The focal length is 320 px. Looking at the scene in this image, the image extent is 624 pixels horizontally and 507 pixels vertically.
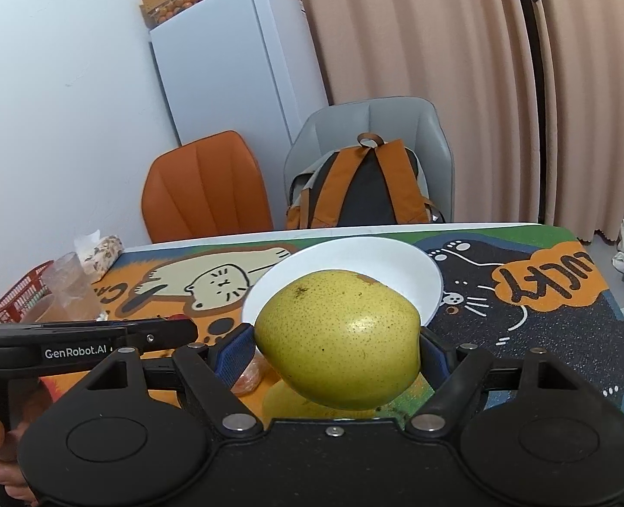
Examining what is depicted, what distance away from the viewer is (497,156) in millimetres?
1286

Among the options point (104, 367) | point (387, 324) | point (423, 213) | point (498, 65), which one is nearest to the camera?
point (104, 367)

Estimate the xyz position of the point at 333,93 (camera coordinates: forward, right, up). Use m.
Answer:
(1.373, 0.091, 0.749)

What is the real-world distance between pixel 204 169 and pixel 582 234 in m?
1.853

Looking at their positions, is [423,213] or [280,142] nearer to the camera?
[423,213]

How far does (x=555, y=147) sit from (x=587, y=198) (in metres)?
0.351

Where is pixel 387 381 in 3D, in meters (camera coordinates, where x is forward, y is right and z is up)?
(0.103, 0.025, -0.044)

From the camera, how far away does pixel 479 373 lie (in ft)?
0.241

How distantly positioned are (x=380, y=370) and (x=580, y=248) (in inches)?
15.41

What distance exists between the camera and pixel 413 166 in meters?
0.697

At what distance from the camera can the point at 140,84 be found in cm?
101.1

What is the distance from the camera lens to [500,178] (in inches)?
52.43

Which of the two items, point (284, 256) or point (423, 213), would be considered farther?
point (423, 213)

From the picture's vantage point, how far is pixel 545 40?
86.7 cm

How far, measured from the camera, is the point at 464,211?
4.760 feet

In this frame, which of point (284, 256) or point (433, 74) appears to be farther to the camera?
point (433, 74)

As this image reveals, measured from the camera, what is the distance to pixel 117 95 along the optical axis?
3.020 feet

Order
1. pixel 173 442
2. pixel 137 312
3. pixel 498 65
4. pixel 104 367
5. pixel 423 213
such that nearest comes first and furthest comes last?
pixel 173 442
pixel 104 367
pixel 137 312
pixel 423 213
pixel 498 65

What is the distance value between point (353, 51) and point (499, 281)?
133.0cm

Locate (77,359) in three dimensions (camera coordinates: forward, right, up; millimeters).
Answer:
(110, -106, -47)

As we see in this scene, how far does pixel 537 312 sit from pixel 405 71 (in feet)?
4.318

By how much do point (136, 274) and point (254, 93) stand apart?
2.493 feet

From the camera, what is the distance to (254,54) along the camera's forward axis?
947 millimetres
